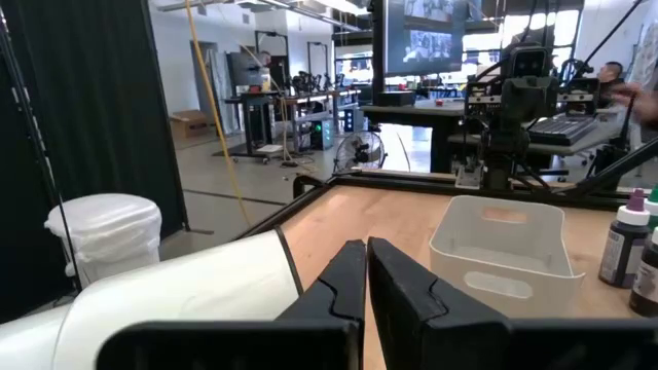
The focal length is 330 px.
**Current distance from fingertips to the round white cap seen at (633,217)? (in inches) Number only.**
16.7

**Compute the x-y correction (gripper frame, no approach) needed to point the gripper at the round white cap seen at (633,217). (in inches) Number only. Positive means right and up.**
13.0, -4.0

